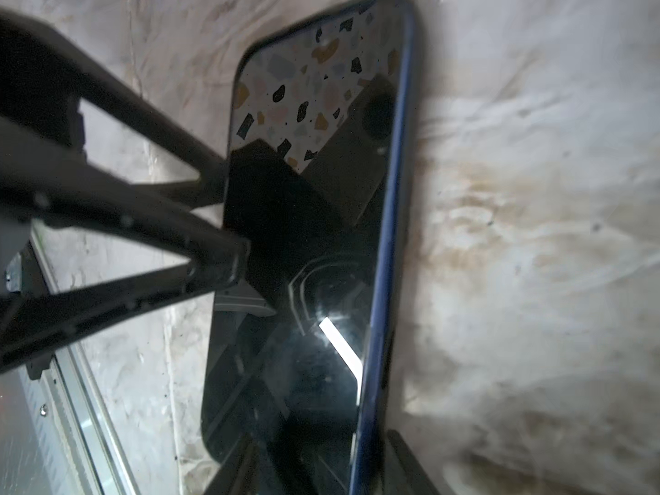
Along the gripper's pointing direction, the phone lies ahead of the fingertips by 4.4 cm.
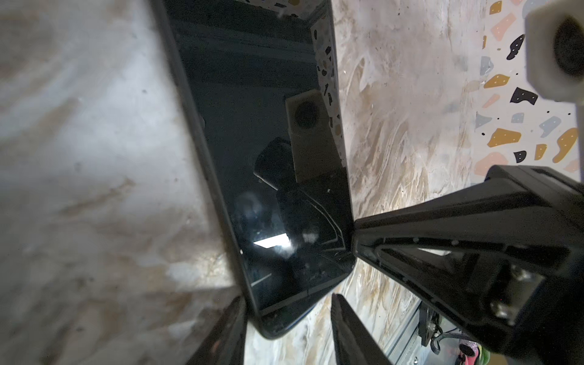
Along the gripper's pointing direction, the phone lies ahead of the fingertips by 3.6 cm.
